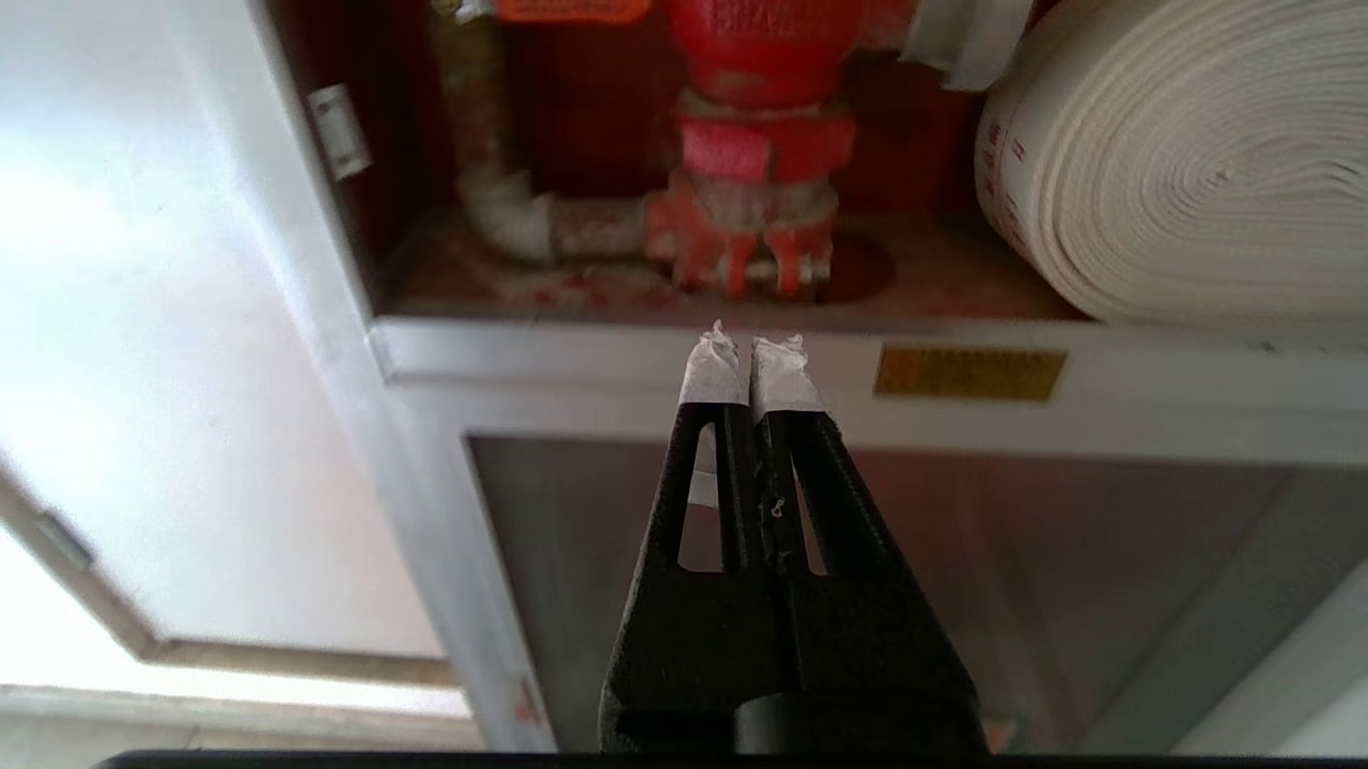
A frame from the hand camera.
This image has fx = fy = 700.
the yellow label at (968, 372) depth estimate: 36.1 centimetres.
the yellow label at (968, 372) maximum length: 9.3 centimetres.
